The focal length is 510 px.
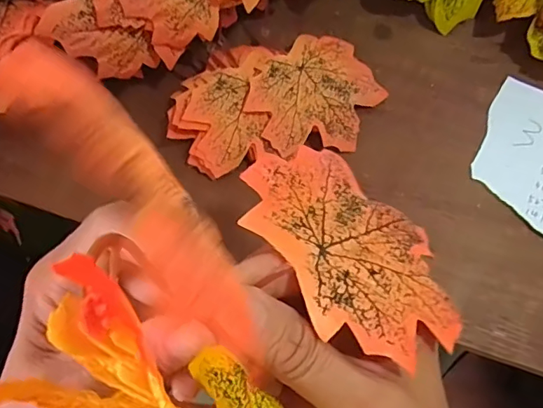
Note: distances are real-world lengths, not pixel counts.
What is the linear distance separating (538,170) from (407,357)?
0.23 m

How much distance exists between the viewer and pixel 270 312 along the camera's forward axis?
0.521ft

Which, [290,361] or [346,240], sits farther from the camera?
[346,240]

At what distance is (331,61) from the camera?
337 millimetres

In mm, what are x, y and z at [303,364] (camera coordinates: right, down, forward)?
(10, 49, 154)

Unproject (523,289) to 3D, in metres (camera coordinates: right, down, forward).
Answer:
(0.154, 0.052, 0.311)

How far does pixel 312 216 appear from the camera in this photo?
0.18m

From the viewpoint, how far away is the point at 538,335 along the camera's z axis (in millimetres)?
304

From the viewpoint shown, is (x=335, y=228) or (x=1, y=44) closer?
(x=335, y=228)

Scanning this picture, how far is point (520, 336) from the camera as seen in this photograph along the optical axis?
30.3 cm

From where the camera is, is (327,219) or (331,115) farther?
(331,115)

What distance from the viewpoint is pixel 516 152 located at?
0.34 metres

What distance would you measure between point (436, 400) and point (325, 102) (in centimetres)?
21.1

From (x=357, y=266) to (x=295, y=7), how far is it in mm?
261

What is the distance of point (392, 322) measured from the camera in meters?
0.16

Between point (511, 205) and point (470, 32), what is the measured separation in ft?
0.44

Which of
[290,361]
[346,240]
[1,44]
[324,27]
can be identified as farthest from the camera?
[324,27]

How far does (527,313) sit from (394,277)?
17.9 cm

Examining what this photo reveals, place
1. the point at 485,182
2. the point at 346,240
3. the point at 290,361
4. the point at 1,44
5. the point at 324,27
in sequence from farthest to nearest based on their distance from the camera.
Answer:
the point at 324,27 → the point at 485,182 → the point at 1,44 → the point at 346,240 → the point at 290,361

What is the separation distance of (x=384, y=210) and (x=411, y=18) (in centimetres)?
22.4

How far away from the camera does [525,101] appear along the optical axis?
13.70 inches

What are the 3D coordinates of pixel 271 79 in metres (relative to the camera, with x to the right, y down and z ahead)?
(0.000, -0.080, 0.324)

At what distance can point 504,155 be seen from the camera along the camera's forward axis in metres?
0.34
